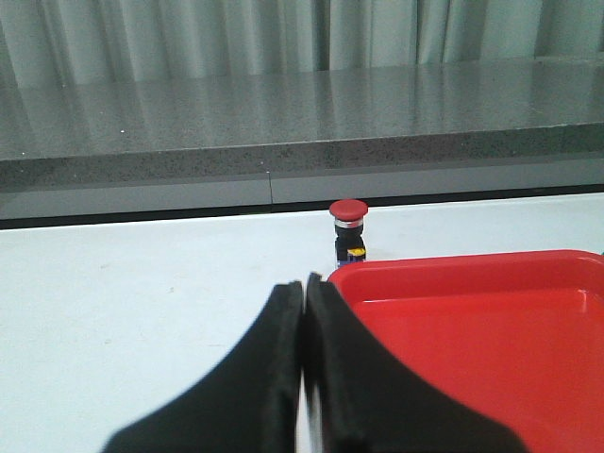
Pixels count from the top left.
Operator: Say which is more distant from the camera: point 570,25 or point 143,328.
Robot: point 570,25
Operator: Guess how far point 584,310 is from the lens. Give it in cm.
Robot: 40.4 centimetres
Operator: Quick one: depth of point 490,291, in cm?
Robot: 43.1 centimetres
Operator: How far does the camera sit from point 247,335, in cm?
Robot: 8.9 centimetres
